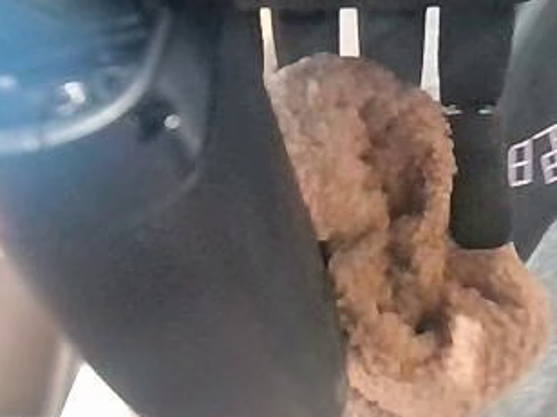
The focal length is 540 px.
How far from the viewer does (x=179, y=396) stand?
7.8 cm

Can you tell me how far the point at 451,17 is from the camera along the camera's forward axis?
92 millimetres

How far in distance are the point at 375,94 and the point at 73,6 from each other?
4.9cm

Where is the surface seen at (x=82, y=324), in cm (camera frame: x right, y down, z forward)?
(-2.2, 1.3, 6.8)

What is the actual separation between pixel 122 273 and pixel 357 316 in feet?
0.120

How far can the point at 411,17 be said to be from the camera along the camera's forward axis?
0.096 metres

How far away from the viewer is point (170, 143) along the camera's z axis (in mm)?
53

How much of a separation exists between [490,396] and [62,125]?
3.16 inches

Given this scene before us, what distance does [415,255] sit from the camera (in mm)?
86

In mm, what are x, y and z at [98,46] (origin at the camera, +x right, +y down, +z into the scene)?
(-16, -15, 51)

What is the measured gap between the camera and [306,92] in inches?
3.35

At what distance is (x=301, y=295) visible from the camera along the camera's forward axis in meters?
0.074

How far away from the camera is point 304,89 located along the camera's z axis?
86 mm

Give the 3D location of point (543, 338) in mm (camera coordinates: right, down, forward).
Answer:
(51, 25, 102)

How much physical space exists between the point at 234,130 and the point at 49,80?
0.058 feet

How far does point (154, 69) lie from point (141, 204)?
0.046ft

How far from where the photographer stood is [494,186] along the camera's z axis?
0.105 m
